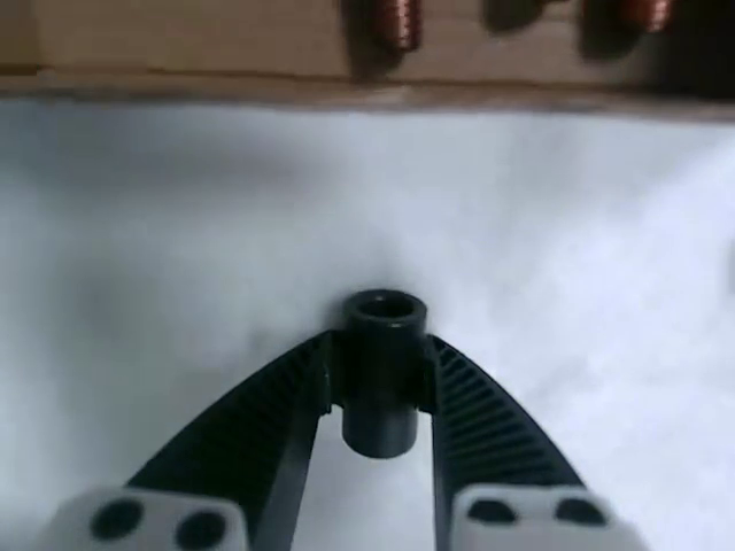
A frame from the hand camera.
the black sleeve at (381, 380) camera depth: 5 in.
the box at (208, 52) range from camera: 4 in.
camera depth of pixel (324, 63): 4 in.
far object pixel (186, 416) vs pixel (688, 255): Pixel (186, 416).
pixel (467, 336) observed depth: 5 in.
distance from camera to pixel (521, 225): 4 in.
